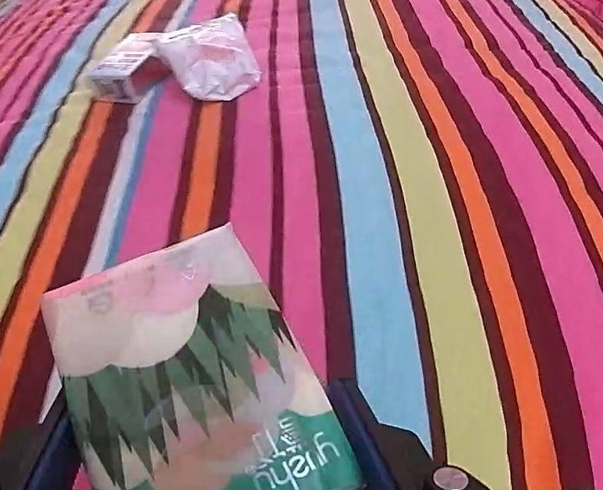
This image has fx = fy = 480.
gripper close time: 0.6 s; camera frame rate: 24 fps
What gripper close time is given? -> 0.6 s
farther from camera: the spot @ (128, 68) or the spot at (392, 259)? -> the spot @ (128, 68)
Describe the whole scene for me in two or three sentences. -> A dark gripper at the bottom of the view has a packet printed in green, pink and cream between its jaws. Beneath it is a cloth with stripes in pink, orange, blue, yellow-green and dark maroon. Farther back on the left, a small carton-like item and a crumpled whitish-pink packet lie side by side.
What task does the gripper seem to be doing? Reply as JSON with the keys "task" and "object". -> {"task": "holding or picking up an item over a striped cloth", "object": "packet with a green and pink printed design"}
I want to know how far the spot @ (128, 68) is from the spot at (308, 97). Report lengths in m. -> 0.152 m
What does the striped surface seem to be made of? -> Woven or printed fabric
